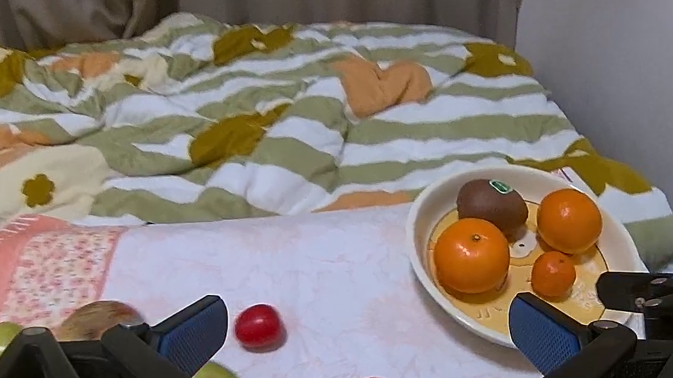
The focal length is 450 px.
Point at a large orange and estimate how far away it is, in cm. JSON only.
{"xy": [471, 254], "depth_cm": 31.6}
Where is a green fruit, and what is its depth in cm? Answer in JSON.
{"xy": [2, 333], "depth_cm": 22.8}
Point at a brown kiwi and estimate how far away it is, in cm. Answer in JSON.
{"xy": [490, 200], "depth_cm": 36.5}
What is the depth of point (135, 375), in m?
0.074
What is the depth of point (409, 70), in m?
0.957
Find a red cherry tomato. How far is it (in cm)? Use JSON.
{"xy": [260, 328], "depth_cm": 29.1}
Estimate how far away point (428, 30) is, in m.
1.259
